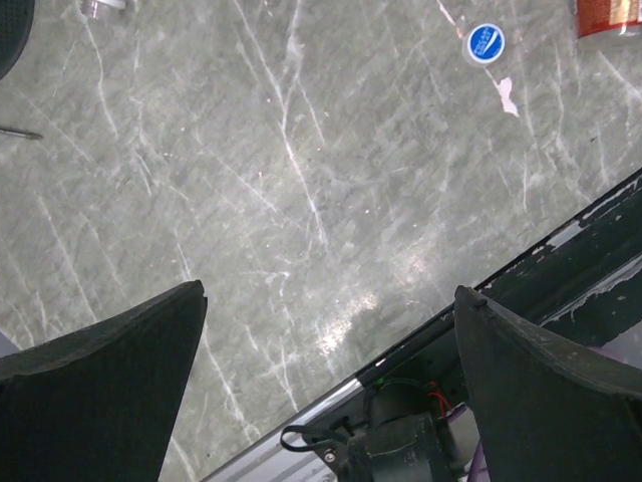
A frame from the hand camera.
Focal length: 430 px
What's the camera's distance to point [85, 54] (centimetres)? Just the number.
37.0
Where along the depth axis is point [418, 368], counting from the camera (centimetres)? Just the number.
40.7
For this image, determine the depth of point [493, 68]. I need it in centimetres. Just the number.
34.7
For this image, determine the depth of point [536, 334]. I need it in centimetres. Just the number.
9.6
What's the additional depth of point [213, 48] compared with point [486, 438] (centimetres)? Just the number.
24.8
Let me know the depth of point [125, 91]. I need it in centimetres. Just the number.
37.5
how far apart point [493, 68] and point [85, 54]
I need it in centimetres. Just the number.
33.8
